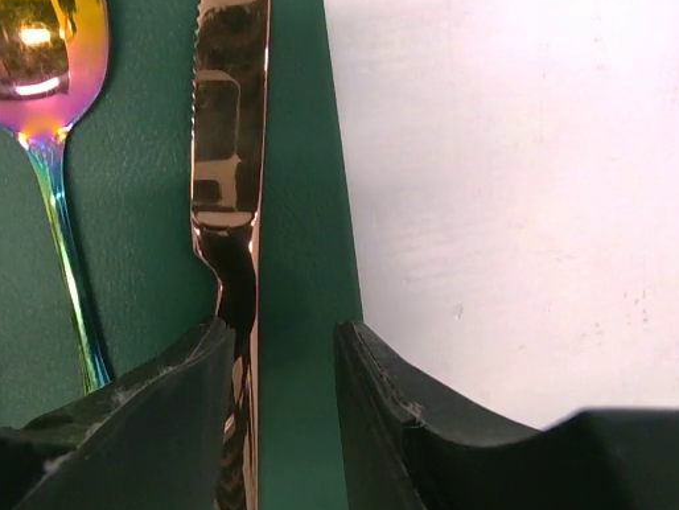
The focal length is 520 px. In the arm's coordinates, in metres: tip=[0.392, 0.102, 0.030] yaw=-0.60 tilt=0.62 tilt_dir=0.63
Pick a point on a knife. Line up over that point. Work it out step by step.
Knife: pixel (231, 41)
Where the gripper would land: (271, 309)
Gap right in the picture ≈ -0.011 m
Gap up in the picture ≈ 0.078 m
Picture right, in the arm's axes = (cos(yaw), sin(yaw)) = (cos(-0.60), sin(-0.60)) = (0.825, -0.565)
Picture up, in the arm's axes = (-sin(yaw), cos(yaw)) = (0.565, 0.825)
Move = gap right × picture right + gap up × picture up = -0.011 × (0.825, -0.565) + 0.078 × (0.565, 0.825) = (0.035, 0.071) m
Goal = tip + move = (0.392, 0.102) + (0.035, 0.071) = (0.427, 0.173) m
Distance to move = √(0.035² + 0.071²) = 0.079 m
Lined up before moving (within 0.02 m)? 0.079 ≥ 0.02, so no
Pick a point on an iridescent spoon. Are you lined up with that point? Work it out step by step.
Iridescent spoon: pixel (8, 28)
Where the gripper would land: (271, 309)
Gap right in the picture ≈ -0.061 m
Gap up in the picture ≈ 0.077 m
Picture right, in the arm's axes = (cos(yaw), sin(yaw)) = (cos(-0.60), sin(-0.60)) = (0.825, -0.565)
Picture up, in the arm's axes = (-sin(yaw), cos(yaw)) = (0.565, 0.825)
Move = gap right × picture right + gap up × picture up = -0.061 × (0.825, -0.565) + 0.077 × (0.565, 0.825) = (-0.007, 0.098) m
Goal = tip + move = (0.392, 0.102) + (-0.007, 0.098) = (0.385, 0.200) m
Distance to move = √((-0.007)² + 0.098²) = 0.098 m
Lined up (within 0.02 m)? 0.098 ≥ 0.02, so no
